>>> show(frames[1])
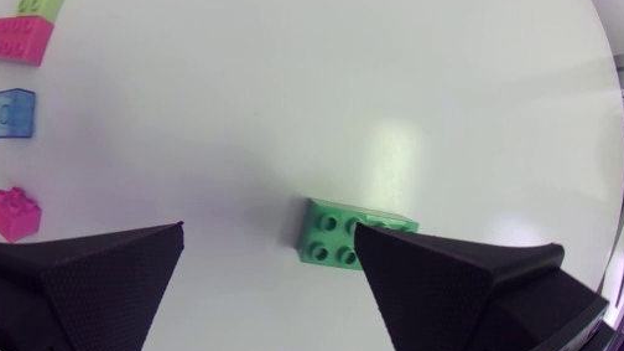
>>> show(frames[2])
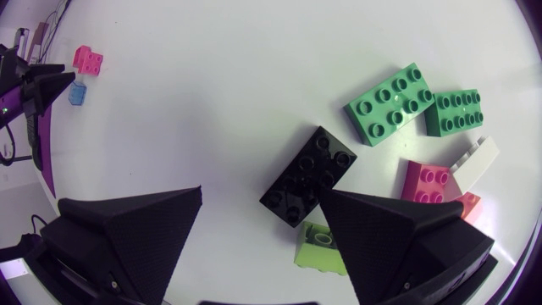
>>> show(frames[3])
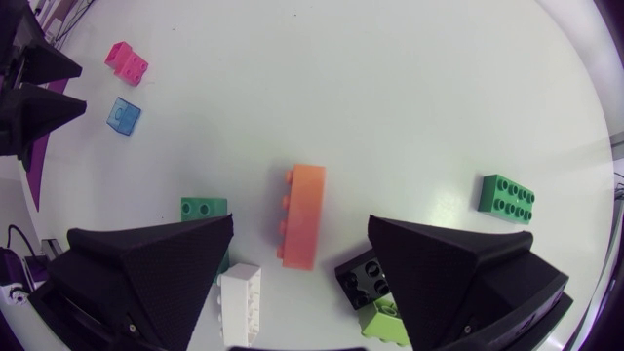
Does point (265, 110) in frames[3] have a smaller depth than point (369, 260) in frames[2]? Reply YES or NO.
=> NO.
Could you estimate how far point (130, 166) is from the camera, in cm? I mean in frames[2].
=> 17.3
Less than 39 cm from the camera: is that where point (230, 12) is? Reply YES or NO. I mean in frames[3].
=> YES.
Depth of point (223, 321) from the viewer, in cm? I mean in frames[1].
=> 15.4
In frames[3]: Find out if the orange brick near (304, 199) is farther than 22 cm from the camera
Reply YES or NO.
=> NO.
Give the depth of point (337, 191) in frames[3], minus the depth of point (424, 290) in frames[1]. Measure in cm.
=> 8.6
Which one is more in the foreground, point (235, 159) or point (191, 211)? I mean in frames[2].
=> point (191, 211)
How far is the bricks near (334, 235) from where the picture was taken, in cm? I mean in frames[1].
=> 14.1
